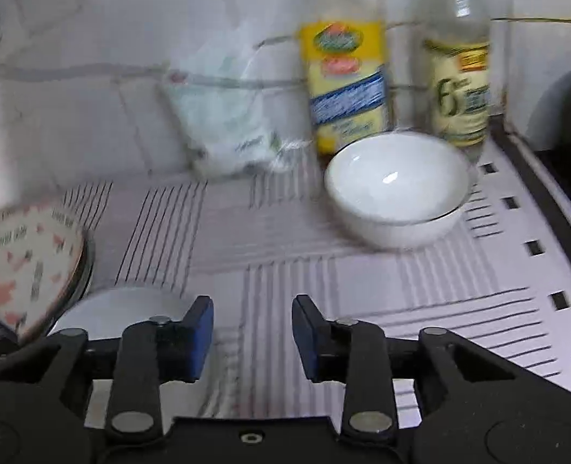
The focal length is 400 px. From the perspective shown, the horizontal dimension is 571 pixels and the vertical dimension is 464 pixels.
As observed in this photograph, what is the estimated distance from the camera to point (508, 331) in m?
0.258

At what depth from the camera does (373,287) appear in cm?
30.7

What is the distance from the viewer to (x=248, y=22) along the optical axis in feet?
1.202

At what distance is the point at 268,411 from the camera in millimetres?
246

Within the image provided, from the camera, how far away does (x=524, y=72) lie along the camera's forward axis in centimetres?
39.7

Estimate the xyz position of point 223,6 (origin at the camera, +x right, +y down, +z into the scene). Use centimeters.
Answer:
(-5.7, -22.0, 35.3)

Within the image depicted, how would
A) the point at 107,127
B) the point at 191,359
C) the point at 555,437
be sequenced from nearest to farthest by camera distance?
1. the point at 555,437
2. the point at 191,359
3. the point at 107,127

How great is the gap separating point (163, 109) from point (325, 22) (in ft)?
0.702

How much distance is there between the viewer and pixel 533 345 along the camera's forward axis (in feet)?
0.806

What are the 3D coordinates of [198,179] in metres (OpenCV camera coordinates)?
(-0.097, -0.058, 0.450)

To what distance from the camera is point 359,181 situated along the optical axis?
13.63 inches

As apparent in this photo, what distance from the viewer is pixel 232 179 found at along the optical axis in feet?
1.425

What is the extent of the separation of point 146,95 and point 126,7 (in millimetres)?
104

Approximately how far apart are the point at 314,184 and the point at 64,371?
1.157 ft

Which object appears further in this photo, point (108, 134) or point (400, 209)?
point (108, 134)

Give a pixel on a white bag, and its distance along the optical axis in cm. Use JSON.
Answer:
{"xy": [225, 111], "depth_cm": 37.8}

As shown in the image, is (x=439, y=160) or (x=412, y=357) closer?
(x=412, y=357)

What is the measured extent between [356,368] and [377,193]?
28.7cm
